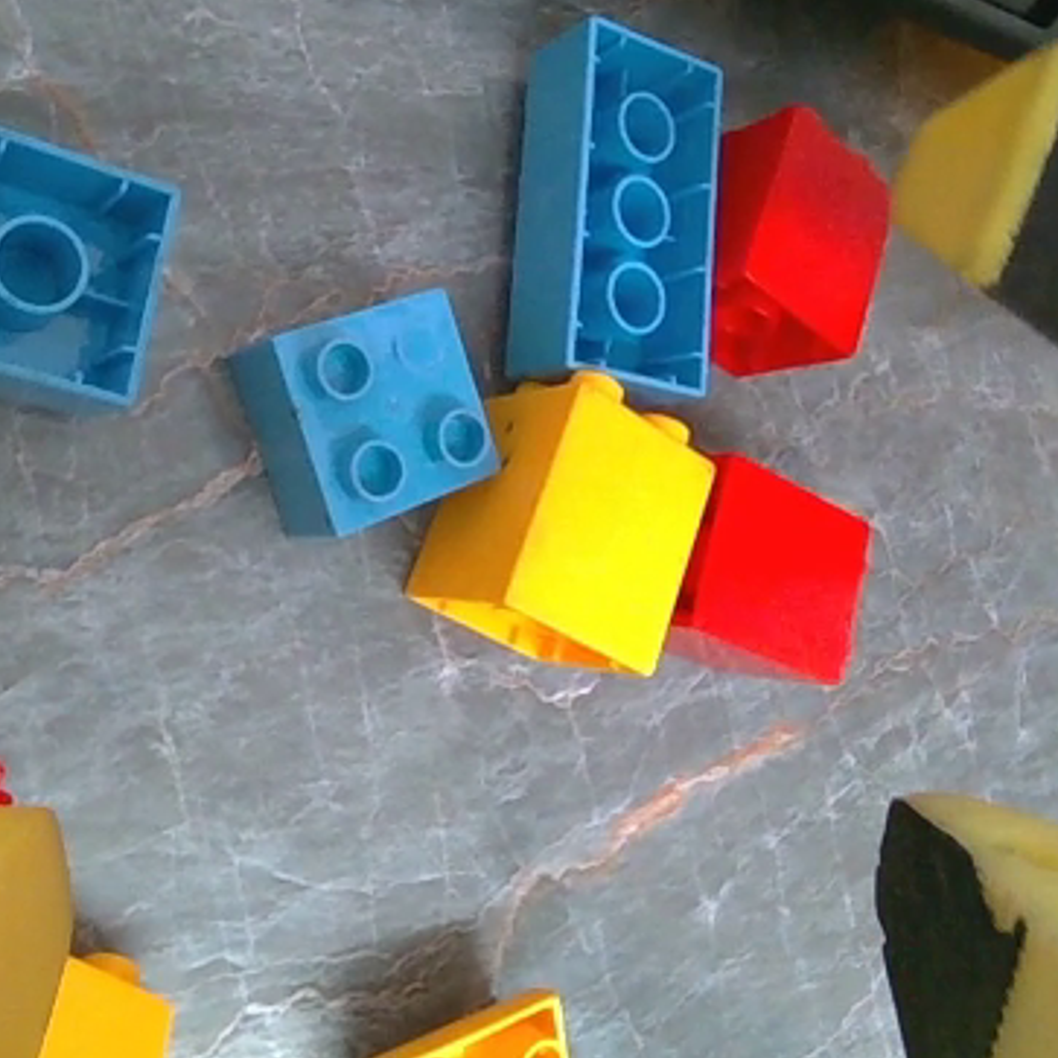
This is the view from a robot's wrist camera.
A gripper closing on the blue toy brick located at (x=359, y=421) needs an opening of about 1.4 inches.
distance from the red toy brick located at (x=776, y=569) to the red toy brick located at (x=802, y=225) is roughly 2.5 inches
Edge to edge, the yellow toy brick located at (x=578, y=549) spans 1.4 inches.
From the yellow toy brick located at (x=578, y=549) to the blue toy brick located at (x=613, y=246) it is 2.3 inches.
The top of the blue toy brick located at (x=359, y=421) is 0.9 inches above the tabletop.
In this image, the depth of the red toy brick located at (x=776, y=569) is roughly 8.0 inches.
